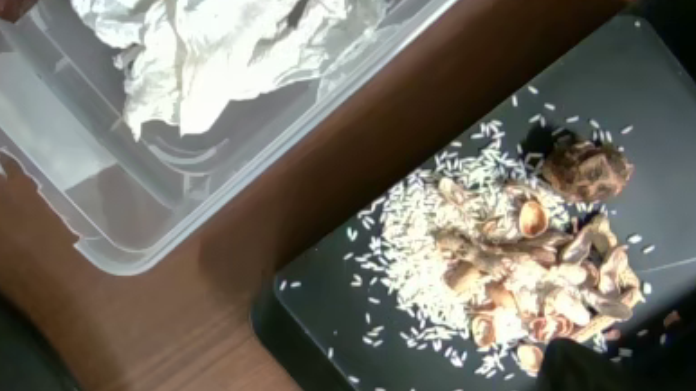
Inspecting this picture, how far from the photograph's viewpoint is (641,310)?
1.178 feet

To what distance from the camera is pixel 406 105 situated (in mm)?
331

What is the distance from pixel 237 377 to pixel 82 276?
0.379 ft

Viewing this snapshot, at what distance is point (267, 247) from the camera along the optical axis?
34.8cm

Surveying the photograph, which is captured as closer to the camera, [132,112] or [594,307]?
[132,112]

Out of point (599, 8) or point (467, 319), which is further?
point (467, 319)

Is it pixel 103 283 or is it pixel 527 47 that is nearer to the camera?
pixel 527 47

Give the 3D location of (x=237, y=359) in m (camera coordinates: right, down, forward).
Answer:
(-0.069, 0.101, 0.364)

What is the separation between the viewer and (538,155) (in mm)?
334

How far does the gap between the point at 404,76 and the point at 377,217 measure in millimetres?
80

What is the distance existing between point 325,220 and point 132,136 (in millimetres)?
122

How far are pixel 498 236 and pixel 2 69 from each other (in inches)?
10.92

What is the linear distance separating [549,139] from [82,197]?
0.242 metres

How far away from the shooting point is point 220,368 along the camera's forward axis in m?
0.365

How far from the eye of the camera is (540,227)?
0.342 metres

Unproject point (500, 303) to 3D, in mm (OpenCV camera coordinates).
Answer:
(83, 60, 351)

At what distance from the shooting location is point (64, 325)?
1.170ft

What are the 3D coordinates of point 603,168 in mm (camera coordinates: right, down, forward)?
(126, -14, 316)

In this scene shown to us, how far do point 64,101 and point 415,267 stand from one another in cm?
21.9

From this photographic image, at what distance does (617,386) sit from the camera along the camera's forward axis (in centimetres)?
8.3

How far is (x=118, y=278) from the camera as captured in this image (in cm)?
35.0
